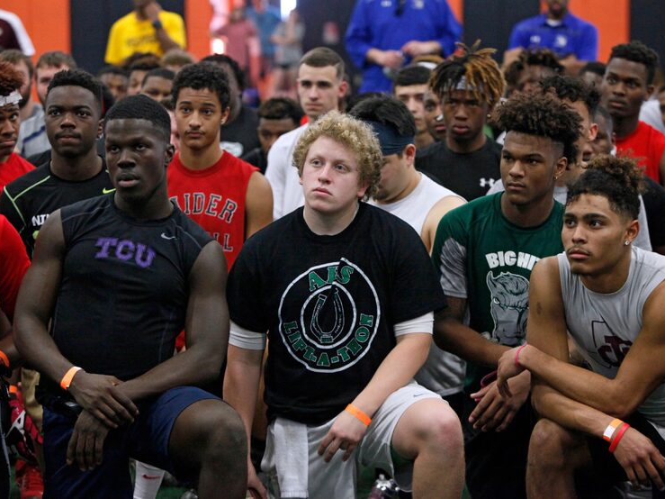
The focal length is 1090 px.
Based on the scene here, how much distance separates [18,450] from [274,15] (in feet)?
26.9

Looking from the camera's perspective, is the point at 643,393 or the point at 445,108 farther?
the point at 445,108

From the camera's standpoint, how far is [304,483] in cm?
424

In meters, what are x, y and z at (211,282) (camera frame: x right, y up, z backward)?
(-0.47, -0.13, -4.18)

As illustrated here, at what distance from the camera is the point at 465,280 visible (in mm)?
4944

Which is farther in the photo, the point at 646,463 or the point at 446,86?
the point at 446,86

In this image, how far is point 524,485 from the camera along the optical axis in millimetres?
4895

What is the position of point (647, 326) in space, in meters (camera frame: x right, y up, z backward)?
(1.22, -0.30, -4.22)

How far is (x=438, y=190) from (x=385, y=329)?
4.23ft

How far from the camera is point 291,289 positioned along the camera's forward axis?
431cm

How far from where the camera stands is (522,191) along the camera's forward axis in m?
4.75

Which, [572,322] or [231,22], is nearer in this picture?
[572,322]

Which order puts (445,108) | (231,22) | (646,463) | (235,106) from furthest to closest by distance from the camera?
(231,22) > (235,106) > (445,108) > (646,463)

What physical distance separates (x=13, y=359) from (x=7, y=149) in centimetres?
169

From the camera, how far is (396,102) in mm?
5568

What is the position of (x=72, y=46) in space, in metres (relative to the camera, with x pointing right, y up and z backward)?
(-2.97, 2.32, -12.46)

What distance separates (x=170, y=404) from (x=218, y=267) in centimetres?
57

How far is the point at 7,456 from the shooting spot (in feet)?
12.5

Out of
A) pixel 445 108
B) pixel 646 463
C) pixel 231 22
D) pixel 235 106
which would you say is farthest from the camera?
pixel 231 22

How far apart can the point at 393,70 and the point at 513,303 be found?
16.0 feet

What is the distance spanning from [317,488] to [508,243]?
54.4 inches

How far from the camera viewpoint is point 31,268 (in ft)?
13.7

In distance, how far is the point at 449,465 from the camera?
3996 millimetres
